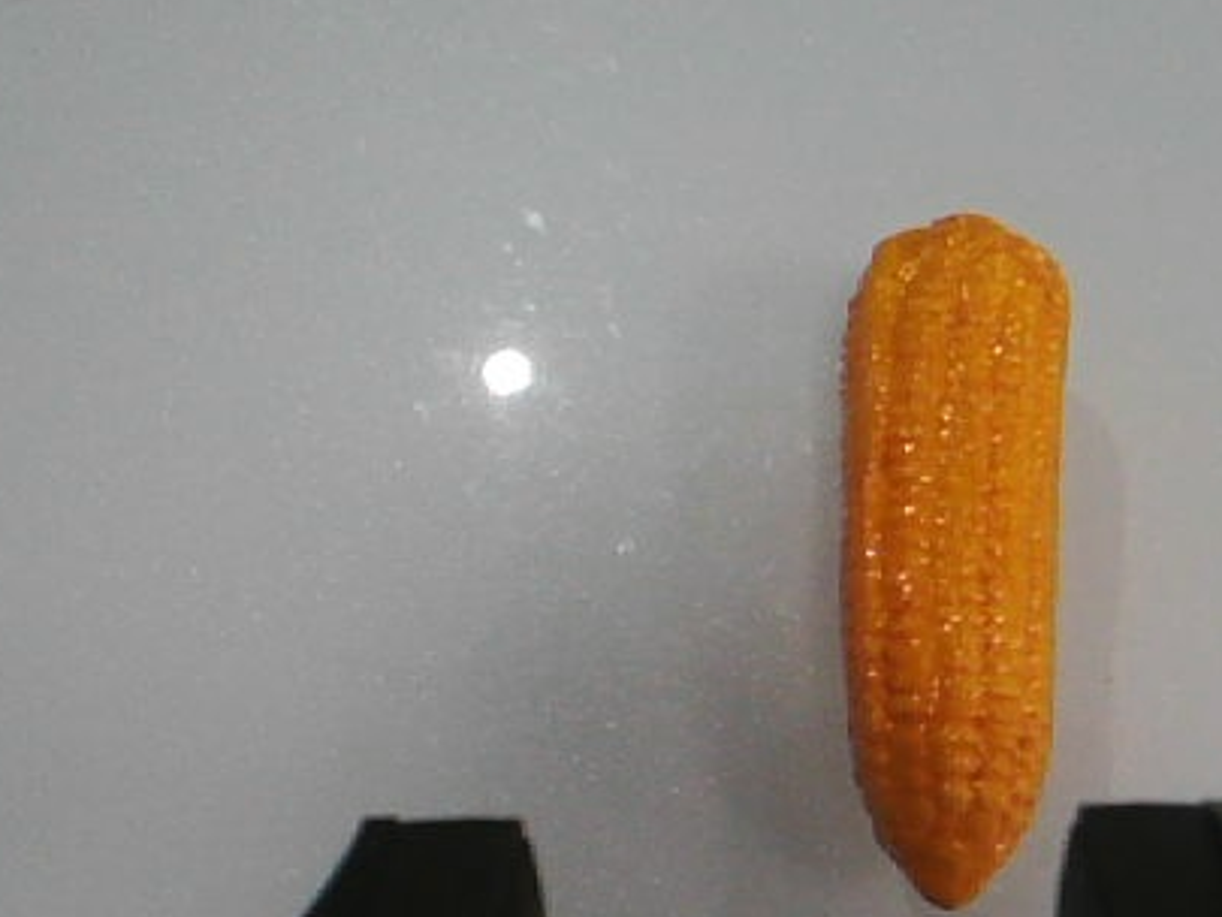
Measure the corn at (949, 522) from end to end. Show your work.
Real span ≈ 13.3 cm
Edge pixels: (933, 903), (962, 216)
Span in the image = sqrt((962 - 933)^2 + (903 - 216)^2) = 688 px
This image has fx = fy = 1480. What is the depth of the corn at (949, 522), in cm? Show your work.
Distance = focal length * real span / span in the image = 1480 * 13.3 / 688 = 28.6 cm
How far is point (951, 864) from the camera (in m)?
0.259
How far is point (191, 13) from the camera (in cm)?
39.1
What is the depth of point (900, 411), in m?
0.277
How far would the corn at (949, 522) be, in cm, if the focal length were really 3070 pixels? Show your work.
Distance = focal length * real span / span in the image = 3070 * 13.3 / 688 = 59.3 cm
